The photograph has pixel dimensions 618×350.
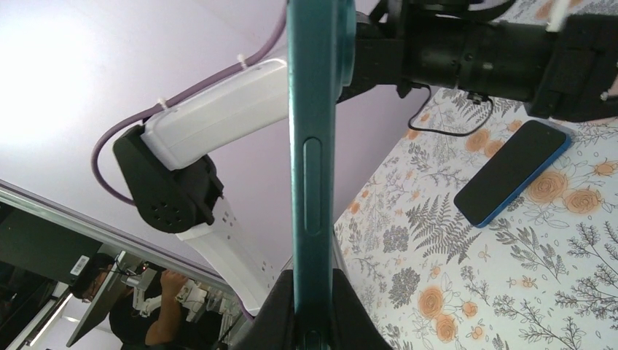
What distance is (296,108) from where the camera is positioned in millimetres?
57

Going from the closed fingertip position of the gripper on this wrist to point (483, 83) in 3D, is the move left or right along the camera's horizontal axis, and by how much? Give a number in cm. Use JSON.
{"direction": "right", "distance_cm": 13.6}

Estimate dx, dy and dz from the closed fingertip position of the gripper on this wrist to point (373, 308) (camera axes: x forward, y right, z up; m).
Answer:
(0.401, 0.099, -0.174)

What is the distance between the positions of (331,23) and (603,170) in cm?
38.7

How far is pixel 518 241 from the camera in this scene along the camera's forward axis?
1.136 ft

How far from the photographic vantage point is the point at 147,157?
305 mm

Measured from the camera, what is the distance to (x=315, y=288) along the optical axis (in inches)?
2.74

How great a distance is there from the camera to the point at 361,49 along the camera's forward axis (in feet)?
0.802

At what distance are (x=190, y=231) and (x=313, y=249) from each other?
33.9cm

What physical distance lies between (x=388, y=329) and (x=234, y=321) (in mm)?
713

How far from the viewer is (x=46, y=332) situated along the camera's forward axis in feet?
10.339

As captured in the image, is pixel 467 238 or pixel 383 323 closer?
pixel 467 238

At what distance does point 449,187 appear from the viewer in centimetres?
48.3

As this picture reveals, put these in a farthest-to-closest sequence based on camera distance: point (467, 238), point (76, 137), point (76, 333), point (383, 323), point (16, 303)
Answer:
point (16, 303), point (76, 333), point (76, 137), point (383, 323), point (467, 238)

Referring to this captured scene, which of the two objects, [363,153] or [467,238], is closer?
[467,238]

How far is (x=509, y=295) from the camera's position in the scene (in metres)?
0.326

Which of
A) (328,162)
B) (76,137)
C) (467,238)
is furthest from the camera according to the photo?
(76,137)

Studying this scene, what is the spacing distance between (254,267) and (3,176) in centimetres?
67.7

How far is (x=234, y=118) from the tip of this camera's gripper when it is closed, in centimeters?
23.1

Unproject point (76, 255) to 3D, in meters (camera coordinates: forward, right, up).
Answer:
(0.843, -0.636, -0.212)

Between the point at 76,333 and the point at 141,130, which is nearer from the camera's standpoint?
the point at 141,130

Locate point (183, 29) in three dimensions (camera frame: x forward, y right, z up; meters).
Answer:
(0.608, -0.249, 0.290)

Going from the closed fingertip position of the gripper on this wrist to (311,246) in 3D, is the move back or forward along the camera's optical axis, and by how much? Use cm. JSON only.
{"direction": "back", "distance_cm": 2.9}

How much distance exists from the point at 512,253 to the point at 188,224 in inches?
14.32

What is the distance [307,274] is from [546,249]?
351 millimetres

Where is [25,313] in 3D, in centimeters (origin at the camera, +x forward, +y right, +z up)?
(350.8, -322.2, -153.7)

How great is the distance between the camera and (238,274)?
42.6 cm
